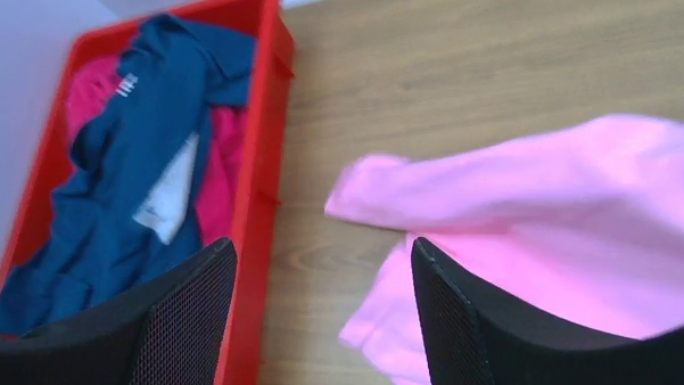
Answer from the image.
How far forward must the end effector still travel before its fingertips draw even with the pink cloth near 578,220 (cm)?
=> About 11.0 cm along the axis.
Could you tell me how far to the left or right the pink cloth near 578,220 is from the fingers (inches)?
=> 7.1 in to the right, more or less.
